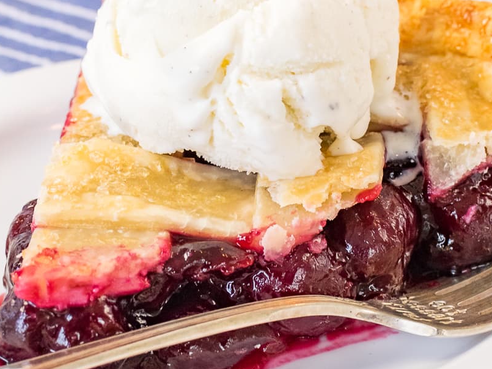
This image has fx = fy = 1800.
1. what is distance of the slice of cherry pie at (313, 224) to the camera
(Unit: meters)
Around 0.353m
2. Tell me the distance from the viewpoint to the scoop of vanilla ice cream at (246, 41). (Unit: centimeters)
Around 35.5cm
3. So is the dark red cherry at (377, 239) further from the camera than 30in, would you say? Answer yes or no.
No
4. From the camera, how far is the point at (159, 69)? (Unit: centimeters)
Around 35.8cm
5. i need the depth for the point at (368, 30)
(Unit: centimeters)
Around 36.9cm
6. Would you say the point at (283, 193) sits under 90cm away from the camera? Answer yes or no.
Yes
